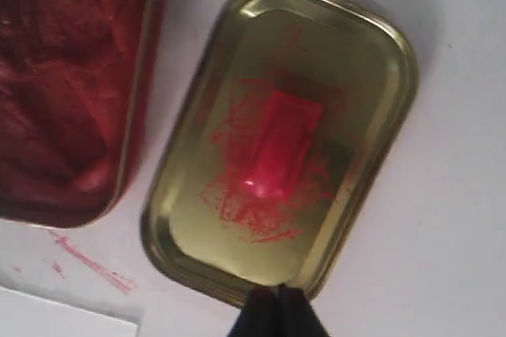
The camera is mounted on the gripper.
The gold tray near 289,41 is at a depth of 8.0 inches.
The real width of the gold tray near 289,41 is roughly 3.4 inches.
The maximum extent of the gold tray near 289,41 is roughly 5.4 inches.
